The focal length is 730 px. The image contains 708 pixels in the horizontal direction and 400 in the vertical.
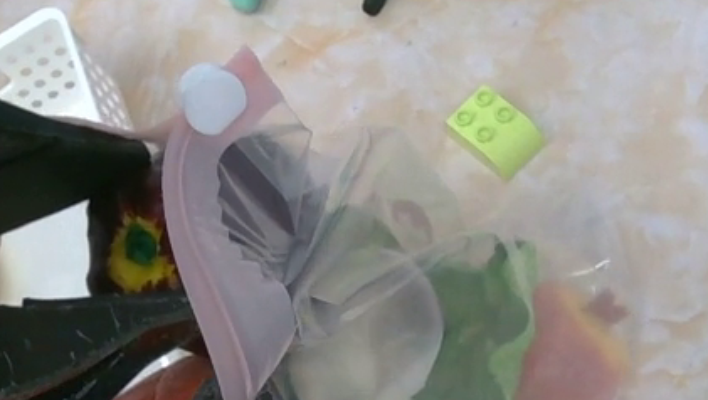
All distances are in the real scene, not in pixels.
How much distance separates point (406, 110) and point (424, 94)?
0.015 m

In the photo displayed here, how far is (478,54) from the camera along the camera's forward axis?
18.98 inches

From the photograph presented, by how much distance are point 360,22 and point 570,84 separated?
0.143 metres

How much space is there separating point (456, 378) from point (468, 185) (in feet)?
0.421

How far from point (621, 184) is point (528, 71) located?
0.090 metres

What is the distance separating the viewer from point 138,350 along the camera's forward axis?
6.99 inches

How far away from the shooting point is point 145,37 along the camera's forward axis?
550 millimetres

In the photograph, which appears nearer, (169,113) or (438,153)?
(438,153)

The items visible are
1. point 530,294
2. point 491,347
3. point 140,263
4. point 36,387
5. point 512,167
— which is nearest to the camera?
point 36,387

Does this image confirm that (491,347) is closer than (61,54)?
Yes

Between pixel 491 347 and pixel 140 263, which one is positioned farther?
pixel 491 347

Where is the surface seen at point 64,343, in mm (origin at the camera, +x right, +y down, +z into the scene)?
(-56, 28, 134)

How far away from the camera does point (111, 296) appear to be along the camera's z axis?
0.158m

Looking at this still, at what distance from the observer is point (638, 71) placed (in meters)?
0.455

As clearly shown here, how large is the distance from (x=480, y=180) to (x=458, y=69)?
77 millimetres

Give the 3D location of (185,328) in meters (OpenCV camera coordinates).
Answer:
(-0.045, 0.035, 0.190)

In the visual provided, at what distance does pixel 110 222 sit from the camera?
0.653ft

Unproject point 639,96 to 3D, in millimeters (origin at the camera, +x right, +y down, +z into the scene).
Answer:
(162, -58, 450)

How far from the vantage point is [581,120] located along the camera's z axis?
452 millimetres

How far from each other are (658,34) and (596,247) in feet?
0.441

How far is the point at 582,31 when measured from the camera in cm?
47.2

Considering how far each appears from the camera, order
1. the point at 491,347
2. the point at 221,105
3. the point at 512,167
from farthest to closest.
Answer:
the point at 512,167 → the point at 491,347 → the point at 221,105

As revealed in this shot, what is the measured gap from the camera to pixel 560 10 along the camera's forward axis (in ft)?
1.575
